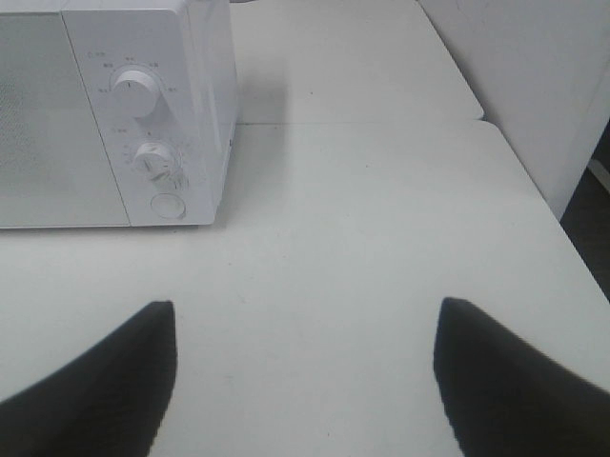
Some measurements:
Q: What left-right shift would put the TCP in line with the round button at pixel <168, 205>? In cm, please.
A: left: 13.9
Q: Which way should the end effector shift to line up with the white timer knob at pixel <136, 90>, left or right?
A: left
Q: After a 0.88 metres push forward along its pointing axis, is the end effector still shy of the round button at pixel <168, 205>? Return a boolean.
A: false
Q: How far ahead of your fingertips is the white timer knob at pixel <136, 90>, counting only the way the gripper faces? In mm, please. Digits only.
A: 317
